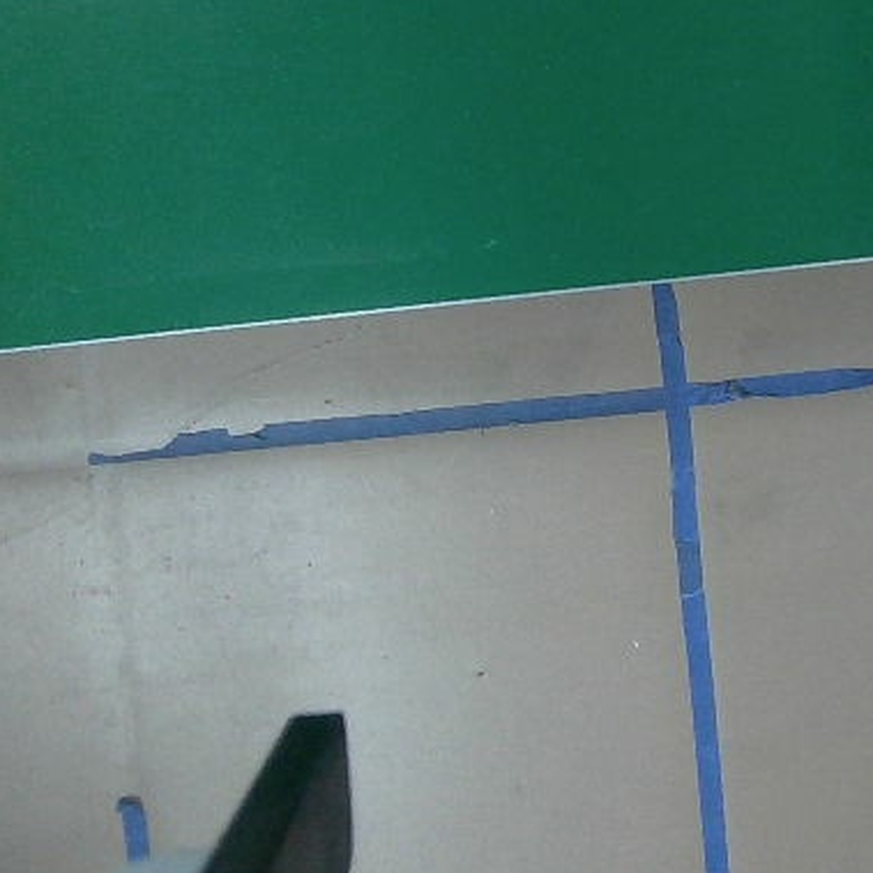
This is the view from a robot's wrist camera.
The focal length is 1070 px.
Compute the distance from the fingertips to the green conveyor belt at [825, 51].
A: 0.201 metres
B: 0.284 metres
B
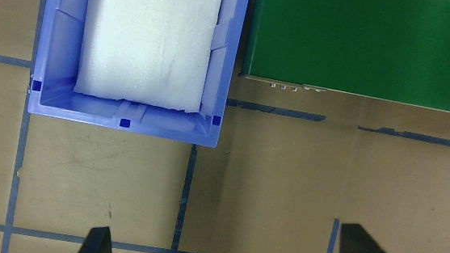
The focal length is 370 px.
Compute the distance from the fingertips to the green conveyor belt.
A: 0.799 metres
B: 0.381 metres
B
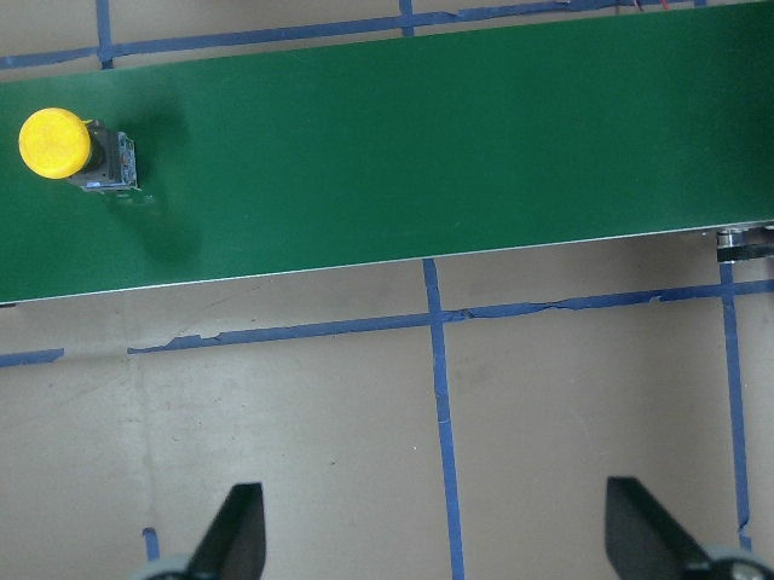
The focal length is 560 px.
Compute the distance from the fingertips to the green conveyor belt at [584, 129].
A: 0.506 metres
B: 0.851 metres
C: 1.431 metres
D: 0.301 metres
D
